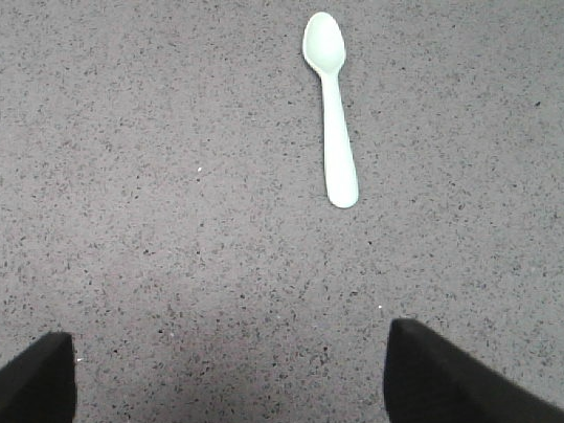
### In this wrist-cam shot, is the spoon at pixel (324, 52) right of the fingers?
Yes

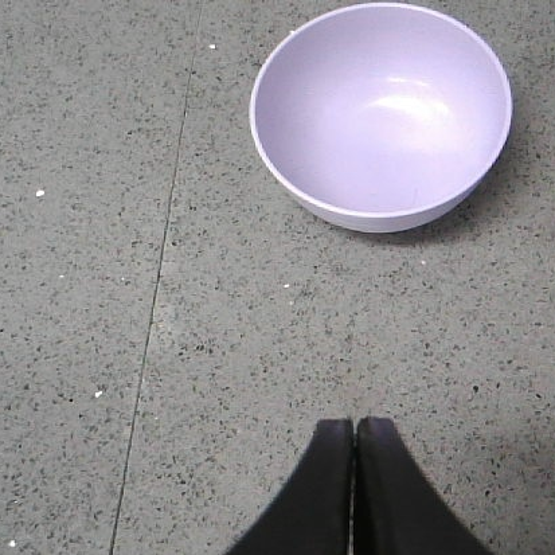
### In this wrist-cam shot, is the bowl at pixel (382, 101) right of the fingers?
Yes

